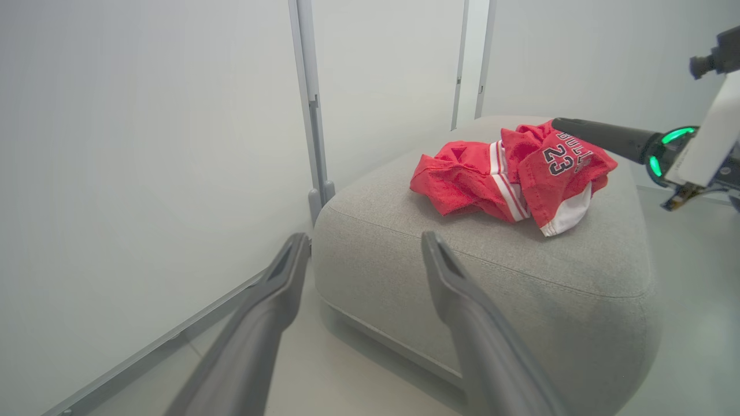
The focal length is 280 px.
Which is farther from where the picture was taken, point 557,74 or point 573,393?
point 557,74

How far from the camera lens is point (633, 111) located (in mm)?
1098

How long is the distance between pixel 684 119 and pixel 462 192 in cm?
125.1

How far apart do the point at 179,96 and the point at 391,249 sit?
488mm

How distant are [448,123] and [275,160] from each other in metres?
1.154

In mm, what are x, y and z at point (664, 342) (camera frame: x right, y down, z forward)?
(683, 284, 618)

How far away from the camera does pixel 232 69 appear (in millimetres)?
585

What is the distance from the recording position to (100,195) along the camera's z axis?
45.7 cm

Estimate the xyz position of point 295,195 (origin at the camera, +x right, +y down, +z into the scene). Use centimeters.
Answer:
(-22.1, -7.4, 83.0)

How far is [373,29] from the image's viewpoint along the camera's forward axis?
2.922ft

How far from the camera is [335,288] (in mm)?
578

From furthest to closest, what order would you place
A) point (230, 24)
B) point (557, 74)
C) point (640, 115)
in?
point (557, 74), point (640, 115), point (230, 24)

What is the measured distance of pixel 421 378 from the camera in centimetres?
59.2

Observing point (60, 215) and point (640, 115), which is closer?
point (60, 215)

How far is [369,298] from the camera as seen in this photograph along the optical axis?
521 millimetres

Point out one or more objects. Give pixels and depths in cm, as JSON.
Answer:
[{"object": "seat", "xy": [498, 260], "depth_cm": 38.3}, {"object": "clothing", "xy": [509, 175], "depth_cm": 39.2}]

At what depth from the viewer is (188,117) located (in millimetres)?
539

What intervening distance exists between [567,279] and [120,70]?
2.394 ft
